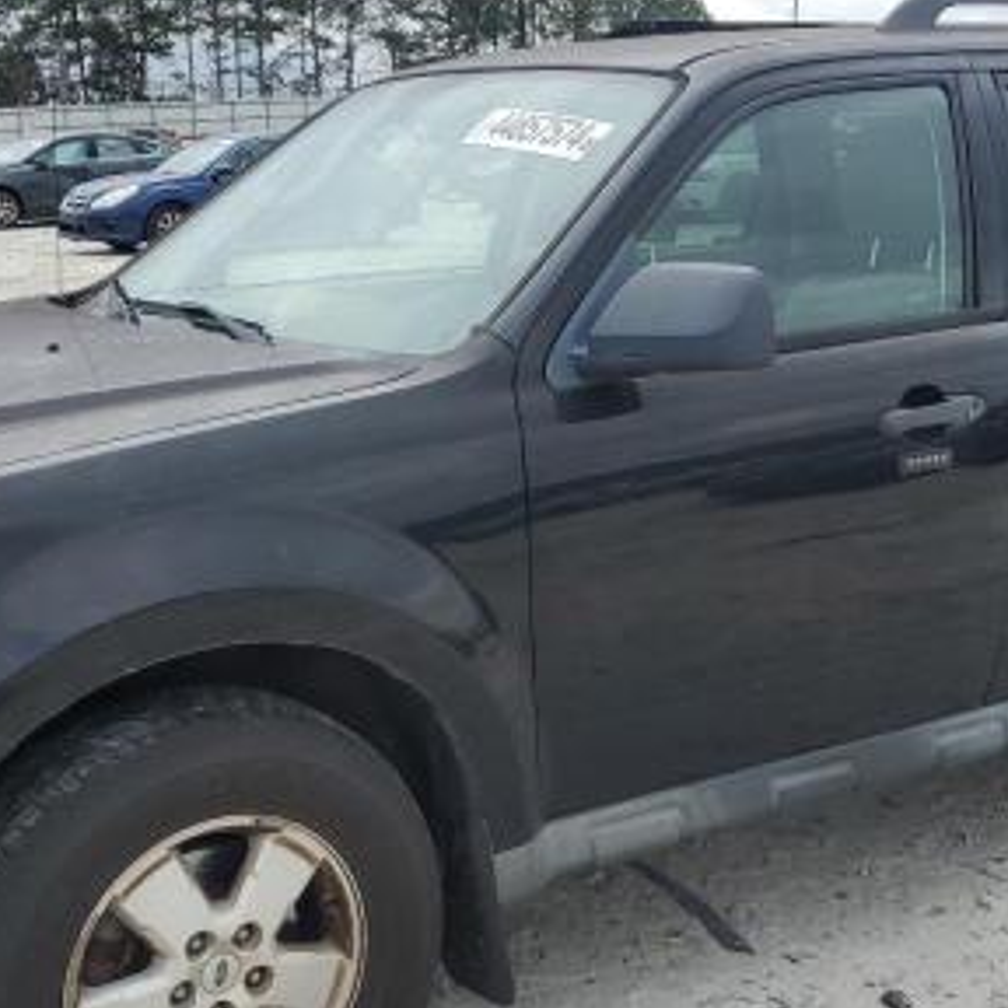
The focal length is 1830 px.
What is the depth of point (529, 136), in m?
3.312
